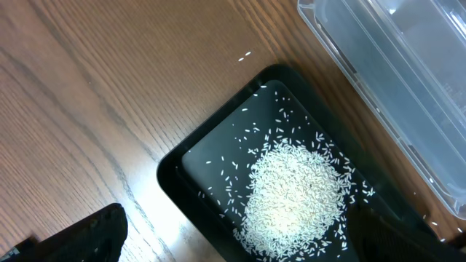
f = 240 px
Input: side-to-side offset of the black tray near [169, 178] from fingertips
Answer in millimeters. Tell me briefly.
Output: Maybe 78 millimeters left.
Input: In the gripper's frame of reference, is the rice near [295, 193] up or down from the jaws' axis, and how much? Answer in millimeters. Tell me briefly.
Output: Shift 119 millimeters down.
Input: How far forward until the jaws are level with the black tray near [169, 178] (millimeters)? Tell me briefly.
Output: The black tray near [169, 178]: 160 millimeters.
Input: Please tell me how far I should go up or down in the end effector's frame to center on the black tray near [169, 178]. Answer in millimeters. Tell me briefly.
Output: You'd move 104 millimeters down.
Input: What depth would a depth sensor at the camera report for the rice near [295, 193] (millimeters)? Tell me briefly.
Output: Depth: 284 millimeters.
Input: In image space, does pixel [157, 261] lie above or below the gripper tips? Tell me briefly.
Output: Pixel [157, 261] appears below the gripper tips in the camera image.
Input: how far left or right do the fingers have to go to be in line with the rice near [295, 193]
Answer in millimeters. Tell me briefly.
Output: Should be 74 millimeters right.
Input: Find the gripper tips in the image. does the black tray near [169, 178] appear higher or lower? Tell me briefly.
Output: In the image, the black tray near [169, 178] appears higher than the gripper tips.
